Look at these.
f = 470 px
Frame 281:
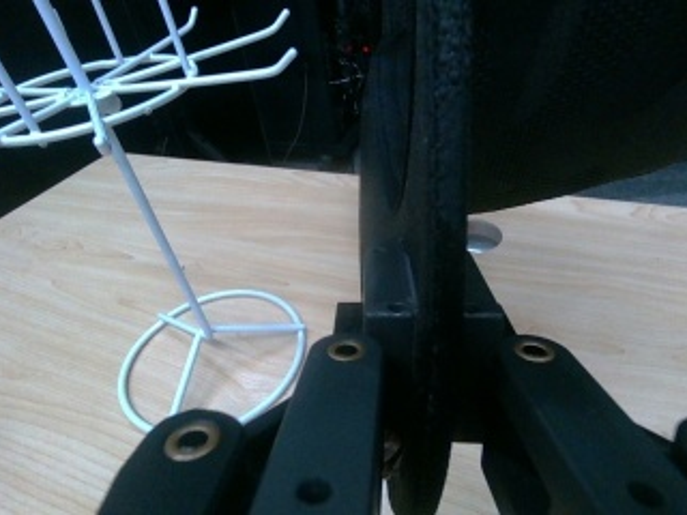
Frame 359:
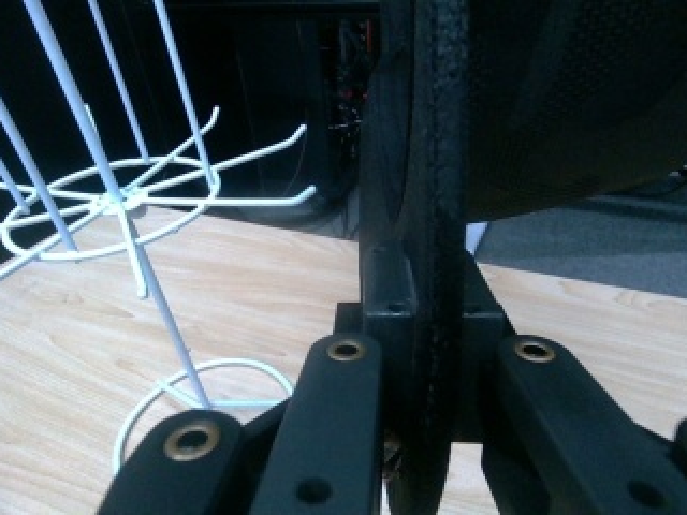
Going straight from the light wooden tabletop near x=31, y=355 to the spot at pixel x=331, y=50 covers 63 in.
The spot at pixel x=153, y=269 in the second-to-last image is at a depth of 18 in.
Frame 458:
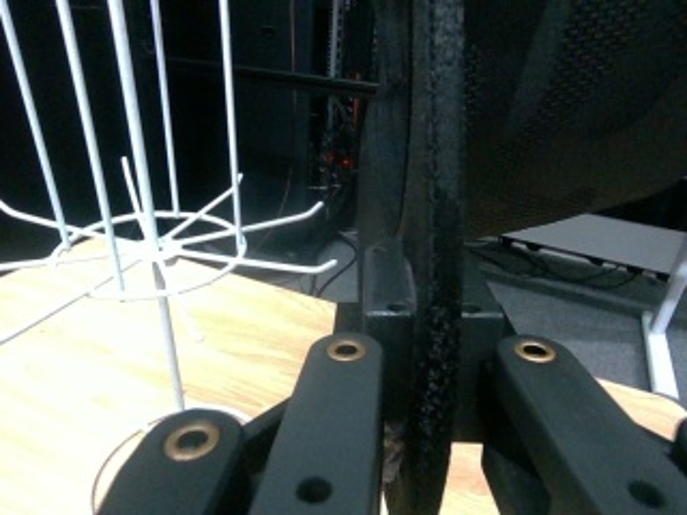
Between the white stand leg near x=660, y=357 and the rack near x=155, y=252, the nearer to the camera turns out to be the rack.
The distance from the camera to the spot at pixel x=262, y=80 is 52 in.
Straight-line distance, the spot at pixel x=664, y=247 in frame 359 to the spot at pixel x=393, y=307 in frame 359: 71 in.
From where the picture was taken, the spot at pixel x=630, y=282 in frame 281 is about 14 in away.
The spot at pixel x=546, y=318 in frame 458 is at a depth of 68 in.
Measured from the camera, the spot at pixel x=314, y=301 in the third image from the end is 15 in away.
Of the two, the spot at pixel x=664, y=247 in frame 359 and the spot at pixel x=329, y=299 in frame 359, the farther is the spot at pixel x=664, y=247 in frame 359.
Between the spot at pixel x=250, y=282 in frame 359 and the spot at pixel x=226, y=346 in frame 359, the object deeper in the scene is the spot at pixel x=250, y=282 in frame 359.
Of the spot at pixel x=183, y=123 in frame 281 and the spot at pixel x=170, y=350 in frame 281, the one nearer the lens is the spot at pixel x=170, y=350 in frame 281.
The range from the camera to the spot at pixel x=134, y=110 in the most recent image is 9 in.
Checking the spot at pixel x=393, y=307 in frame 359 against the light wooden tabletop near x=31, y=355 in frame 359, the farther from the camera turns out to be the light wooden tabletop near x=31, y=355 in frame 359.
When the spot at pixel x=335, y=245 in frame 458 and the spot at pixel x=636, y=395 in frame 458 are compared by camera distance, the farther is the spot at pixel x=335, y=245 in frame 458.
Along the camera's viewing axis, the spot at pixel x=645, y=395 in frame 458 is 19 in out.
